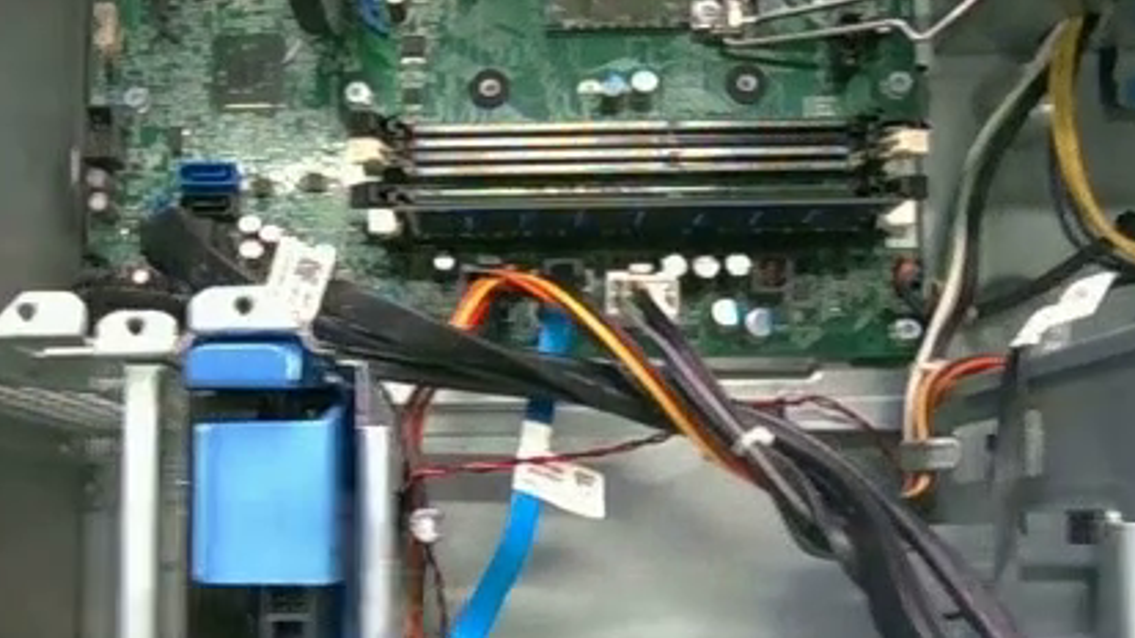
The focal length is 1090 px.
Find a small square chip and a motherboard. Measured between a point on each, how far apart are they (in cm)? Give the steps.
Small square chip: at (248, 59), depth ≈ 32.5 cm
Motherboard: at (432, 37), depth ≈ 32.3 cm
Difference in the image plane ≈ 5.5 cm
Depth difference = 32.5 - 32.3 = 0.2 cm
Distance = sqrt(difference in the image plane^2 + depth difference^2) = sqrt(5.5^2 + 0.2^2) = 5.5 cm
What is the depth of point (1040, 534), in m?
0.24
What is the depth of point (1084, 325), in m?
0.23
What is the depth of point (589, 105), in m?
0.32
